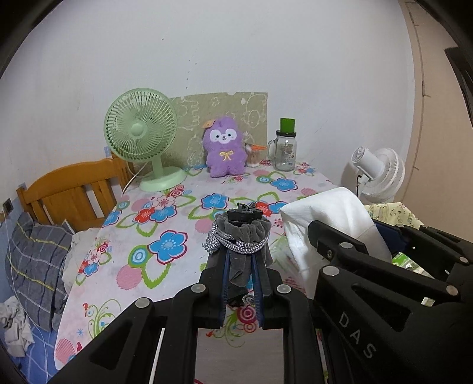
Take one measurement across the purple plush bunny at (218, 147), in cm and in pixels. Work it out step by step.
Actual span ≈ 12.5 cm
Opposite edges: (206, 150), (242, 143)
Span in pixels = √((242 − 206)² + (150 − 143)²) = 37 px
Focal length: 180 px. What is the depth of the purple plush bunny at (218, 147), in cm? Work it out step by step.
Distance = focal length × actual span / span in pixels = 180 × 12.5 / 37 = 60.8 cm
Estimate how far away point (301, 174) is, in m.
0.608
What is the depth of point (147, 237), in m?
0.360
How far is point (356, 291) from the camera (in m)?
0.049
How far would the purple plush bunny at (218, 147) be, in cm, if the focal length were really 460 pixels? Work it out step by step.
Distance = focal length × actual span / span in pixels = 460 × 12.5 / 37 = 155.4 cm
